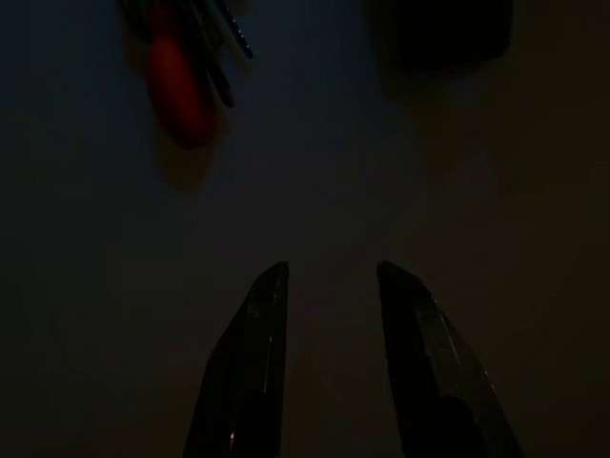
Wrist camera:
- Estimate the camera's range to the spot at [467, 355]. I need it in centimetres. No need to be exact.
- ~7 centimeters
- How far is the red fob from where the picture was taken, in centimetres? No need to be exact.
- ~14 centimeters
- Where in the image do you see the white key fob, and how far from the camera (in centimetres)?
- I don't see any white key fob in this image.
